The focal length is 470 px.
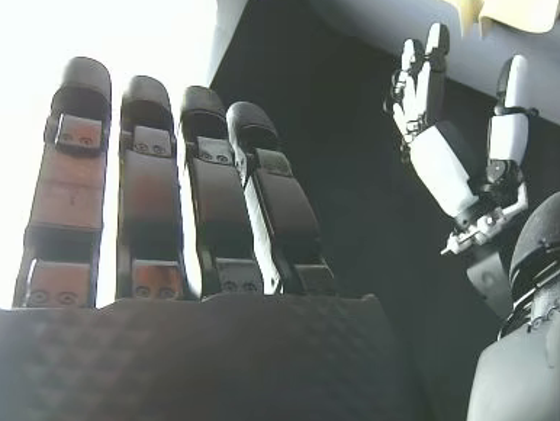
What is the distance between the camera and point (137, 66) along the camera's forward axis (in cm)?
54.2

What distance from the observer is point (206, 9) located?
1.936ft

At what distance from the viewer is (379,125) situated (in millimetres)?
753

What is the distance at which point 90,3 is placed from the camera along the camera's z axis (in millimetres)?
493

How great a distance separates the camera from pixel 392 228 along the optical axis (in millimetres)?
718

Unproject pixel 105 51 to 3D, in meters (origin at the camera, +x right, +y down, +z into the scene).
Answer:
(-0.182, -0.165, 0.514)

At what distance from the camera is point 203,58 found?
1.973 feet

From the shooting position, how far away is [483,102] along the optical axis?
2.457ft

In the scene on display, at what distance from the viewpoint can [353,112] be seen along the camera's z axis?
75.9 centimetres

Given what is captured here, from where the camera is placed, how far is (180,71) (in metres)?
0.58
